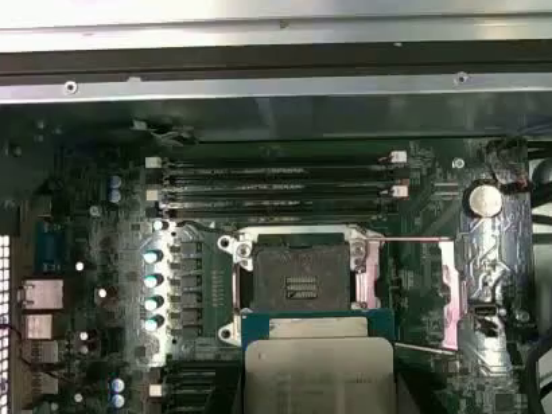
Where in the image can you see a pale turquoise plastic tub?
This photo doesn't show any pale turquoise plastic tub.

